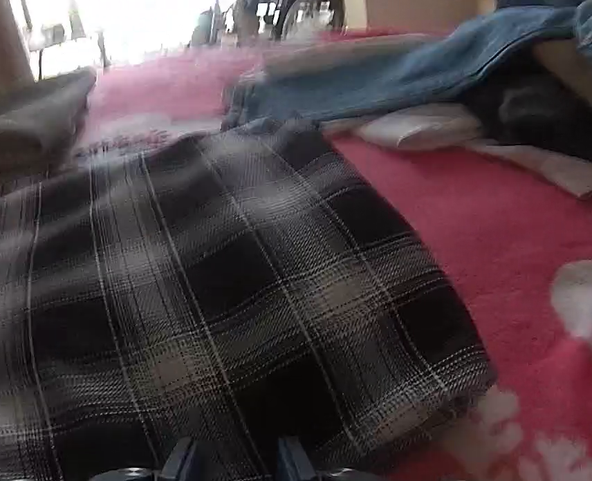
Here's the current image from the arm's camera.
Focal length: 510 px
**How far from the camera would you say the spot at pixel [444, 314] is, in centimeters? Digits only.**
16.5

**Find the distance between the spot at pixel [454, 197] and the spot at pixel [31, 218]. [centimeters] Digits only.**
23.2

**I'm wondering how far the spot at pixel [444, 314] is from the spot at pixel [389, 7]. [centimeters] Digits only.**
164.9

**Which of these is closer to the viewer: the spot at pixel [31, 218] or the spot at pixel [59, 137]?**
spot at pixel [31, 218]

